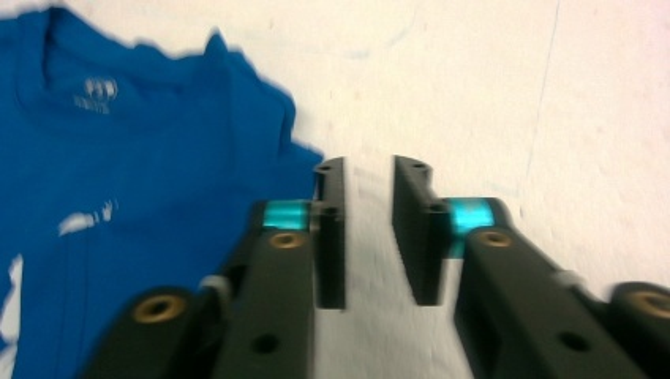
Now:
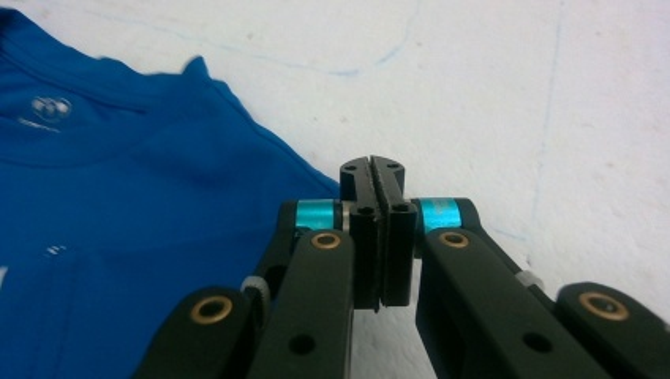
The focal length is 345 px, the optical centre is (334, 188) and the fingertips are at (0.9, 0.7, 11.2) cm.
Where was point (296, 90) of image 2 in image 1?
[314, 71]
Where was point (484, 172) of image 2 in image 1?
[483, 138]
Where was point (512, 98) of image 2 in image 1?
[511, 73]
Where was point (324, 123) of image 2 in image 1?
[339, 99]
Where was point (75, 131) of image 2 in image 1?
[119, 113]
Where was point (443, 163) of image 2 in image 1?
[446, 131]
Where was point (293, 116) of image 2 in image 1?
[311, 93]
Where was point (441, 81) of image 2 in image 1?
[445, 59]
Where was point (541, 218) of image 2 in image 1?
[534, 175]
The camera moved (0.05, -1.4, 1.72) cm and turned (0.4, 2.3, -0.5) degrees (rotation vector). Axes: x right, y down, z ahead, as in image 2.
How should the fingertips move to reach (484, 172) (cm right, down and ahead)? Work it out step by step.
Match in image 1: (483, 138)
Lens distortion: small
Corrected for the turn = (483, 138) rotated by (-0.4, -2.3, 0.5) degrees = (467, 142)
Shift in y = 142 - 172 = -30 px
Pixels from centre = 142 - 188 = -46 px
Depth = (focal length · move down - pixels from centre · move ahead) / shift = (345 · (-1.4) - (-46) · 1.72) / (-30) = (-483 - (-79.12)) / (-30) = -403.88 / (-30) = 13.5 cm
Right of the camera = (x - centre x) · depth / focal length = (484 - 334) · 13.5 / 345 = 5.9 cm
Down from the camera = (y - centre y) · depth / focal length = (172 - 188) · 13.5 / 345 = -0.6 cm
Offset = (right, down, depth) - fingertips = (5.9, -0.6, 13.5) - (0.9, 0.7, 11.2) = (5.0, -1.3, 2.3) cm
Would closing now pinch that exact spot? no
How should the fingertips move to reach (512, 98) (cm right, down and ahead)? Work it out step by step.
Match in image 1: (511, 73)
Lens distortion: small
Corrected for the turn = (511, 73) rotated by (-0.4, -2.3, 0.5) degrees = (494, 79)
Shift in y = 79 - 98 = -19 px
Pixels from centre = 79 - 188 = -109 px
Depth = (focal length · move down - pixels from centre · move ahead) / shift = (345 · (-1.4) - (-109) · 1.72) / (-19) = (-483 - (-187.48)) / (-19) = -295.52 / (-19) = 15.6 cm
Right of the camera = (x - centre x) · depth / focal length = (512 - 334) · 15.6 / 345 = 8.0 cm
Down from the camera = (y - centre y) · depth / focal length = (98 - 188) · 15.6 / 345 = -4.1 cm
Offset = (right, down, depth) - fingertips = (8.0, -4.1, 15.6) - (0.9, 0.7, 11.2) = (7.1, -4.8, 4.4) cm
Would closing now pinch that exact spot? no
